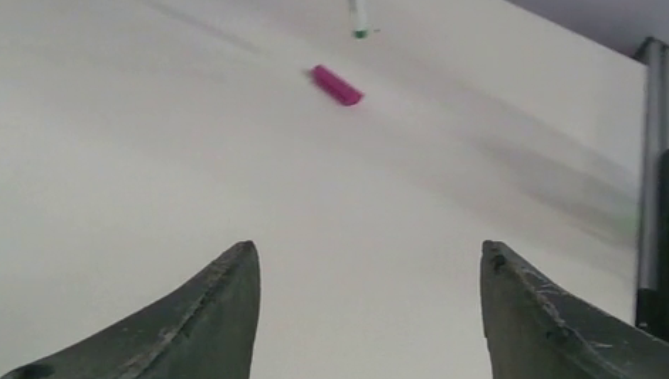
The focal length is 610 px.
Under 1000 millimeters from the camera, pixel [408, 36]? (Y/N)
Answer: Y
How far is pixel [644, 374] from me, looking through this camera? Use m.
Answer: That's 0.070 meters.
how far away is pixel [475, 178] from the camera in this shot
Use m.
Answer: It's about 0.426 meters away.
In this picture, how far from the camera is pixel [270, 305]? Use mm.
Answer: Roughly 320 millimeters from the viewpoint.
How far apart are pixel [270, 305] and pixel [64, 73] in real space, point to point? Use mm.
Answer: Looks like 210 millimeters.
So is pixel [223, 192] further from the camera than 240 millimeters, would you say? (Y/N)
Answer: Y
